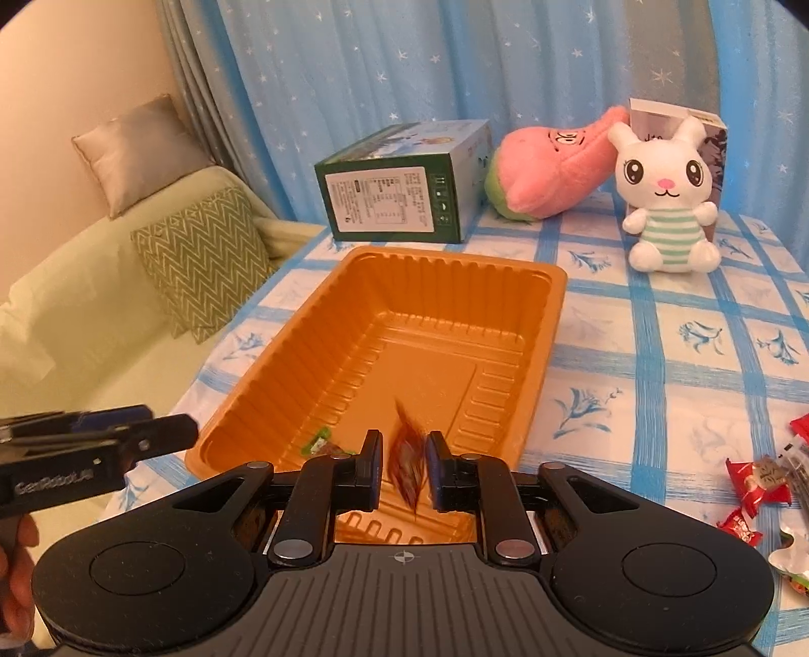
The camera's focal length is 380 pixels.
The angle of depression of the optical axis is 40°.
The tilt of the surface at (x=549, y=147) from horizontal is 28°.
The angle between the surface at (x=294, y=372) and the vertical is 14°.
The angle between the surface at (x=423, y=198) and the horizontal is 88°.
